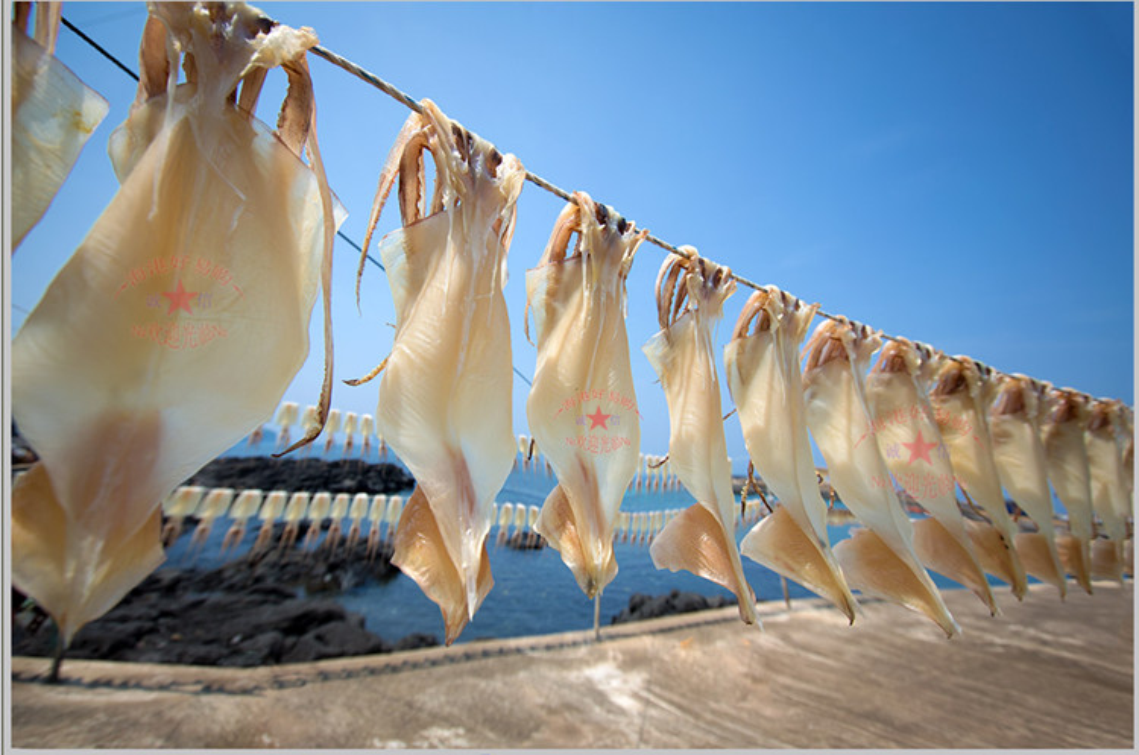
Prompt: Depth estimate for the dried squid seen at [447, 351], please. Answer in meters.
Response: 0.43 m

